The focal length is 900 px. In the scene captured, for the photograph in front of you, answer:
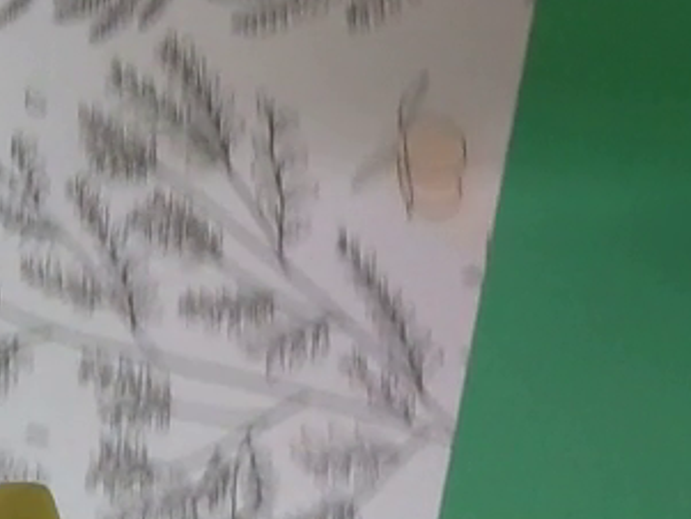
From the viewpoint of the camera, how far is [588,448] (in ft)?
0.425

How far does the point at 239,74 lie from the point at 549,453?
0.073 metres

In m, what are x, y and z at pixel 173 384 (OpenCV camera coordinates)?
(-0.028, 0.020, 0.156)

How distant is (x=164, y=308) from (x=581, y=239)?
0.070 metres

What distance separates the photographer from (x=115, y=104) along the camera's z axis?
146 mm

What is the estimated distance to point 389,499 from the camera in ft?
0.477

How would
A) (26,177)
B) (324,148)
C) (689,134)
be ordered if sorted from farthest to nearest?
1. (26,177)
2. (324,148)
3. (689,134)

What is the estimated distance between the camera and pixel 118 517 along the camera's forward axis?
0.553ft

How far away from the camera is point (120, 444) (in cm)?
16.4

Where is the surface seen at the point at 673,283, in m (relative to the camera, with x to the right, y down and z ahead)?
(0.044, 0.003, 0.118)

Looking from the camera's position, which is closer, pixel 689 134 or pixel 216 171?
pixel 689 134

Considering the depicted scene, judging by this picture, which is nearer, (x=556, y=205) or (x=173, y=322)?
(x=556, y=205)

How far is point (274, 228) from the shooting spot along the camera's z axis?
140 mm

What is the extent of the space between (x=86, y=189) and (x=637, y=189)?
8.9 centimetres

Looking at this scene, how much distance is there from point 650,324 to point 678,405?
1.2cm

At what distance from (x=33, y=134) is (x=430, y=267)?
2.80 inches

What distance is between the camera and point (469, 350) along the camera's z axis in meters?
0.133

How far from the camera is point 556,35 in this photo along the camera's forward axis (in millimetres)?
116

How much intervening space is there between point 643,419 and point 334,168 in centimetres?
5.7

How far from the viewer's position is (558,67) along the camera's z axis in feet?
0.383

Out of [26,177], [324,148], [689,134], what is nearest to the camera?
[689,134]

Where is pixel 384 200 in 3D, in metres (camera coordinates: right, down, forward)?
(0.006, -0.009, 0.132)

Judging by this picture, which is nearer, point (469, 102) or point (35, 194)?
point (469, 102)
